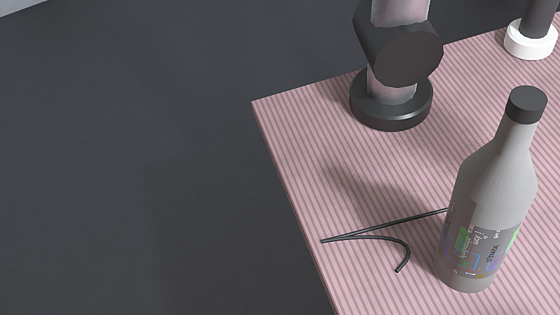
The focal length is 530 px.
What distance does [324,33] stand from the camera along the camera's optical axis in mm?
2411

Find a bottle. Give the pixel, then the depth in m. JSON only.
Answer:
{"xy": [490, 197], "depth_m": 0.510}

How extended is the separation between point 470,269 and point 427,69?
28.7 centimetres

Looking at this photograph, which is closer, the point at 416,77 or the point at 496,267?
the point at 496,267

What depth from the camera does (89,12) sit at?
2683 mm

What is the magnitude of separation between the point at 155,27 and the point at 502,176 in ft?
7.547

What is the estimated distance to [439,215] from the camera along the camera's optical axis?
72.9cm

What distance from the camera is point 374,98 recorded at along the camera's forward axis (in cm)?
82.5

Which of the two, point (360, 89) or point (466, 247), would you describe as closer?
point (466, 247)

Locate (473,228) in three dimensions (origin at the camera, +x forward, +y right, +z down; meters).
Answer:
(0.551, 0.200, 0.073)

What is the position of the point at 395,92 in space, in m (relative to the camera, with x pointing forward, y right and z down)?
(0.797, 0.173, -0.097)

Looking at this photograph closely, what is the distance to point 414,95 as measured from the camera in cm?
82.6

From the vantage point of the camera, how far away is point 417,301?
25.83 inches

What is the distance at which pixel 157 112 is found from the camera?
2190mm

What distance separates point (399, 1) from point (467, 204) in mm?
284

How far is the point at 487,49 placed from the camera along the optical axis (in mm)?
927

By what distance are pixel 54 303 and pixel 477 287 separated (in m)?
1.451
